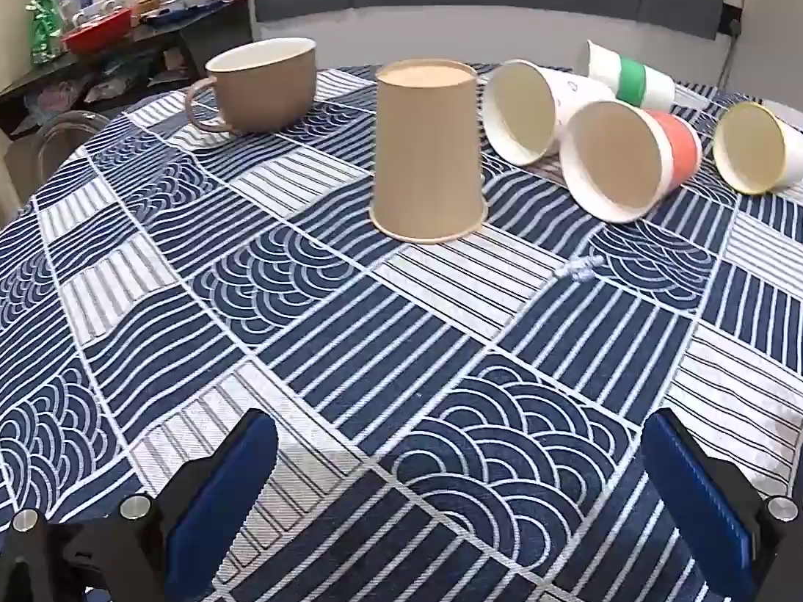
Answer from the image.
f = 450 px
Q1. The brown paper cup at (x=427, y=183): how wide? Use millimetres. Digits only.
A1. 54

